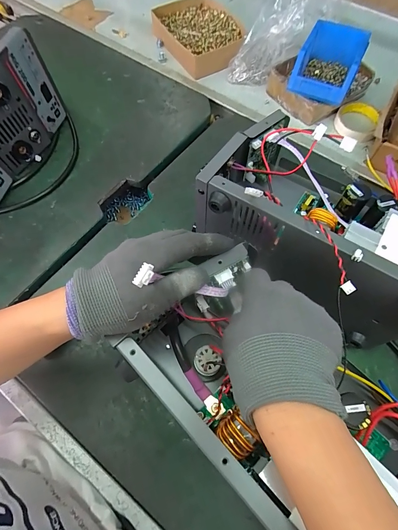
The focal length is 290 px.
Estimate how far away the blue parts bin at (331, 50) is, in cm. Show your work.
Endpoints: (345, 24), (312, 100)
Real size ≈ 16.1 cm
Size in pixels = √((345 − 312)² + (100 − 24)²) = 83 px
Depth = focal length × real size ÷ size in pixels = 290 × 16.1 ÷ 83 = 56.3 cm
